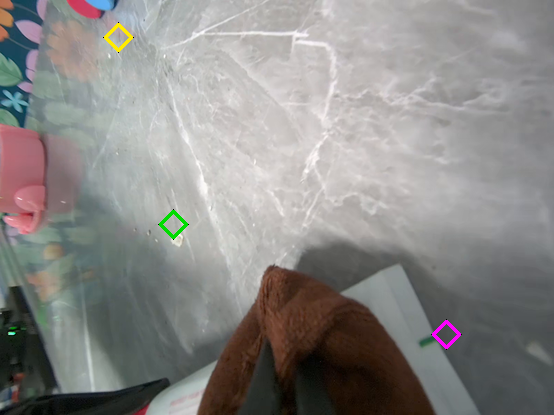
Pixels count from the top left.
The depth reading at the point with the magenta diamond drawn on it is 7.9 centimetres.
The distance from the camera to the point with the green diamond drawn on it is 16.4 centimetres.
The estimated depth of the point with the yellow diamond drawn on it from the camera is 22.8 centimetres.
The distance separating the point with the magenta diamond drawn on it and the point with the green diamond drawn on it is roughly 15.8 centimetres.
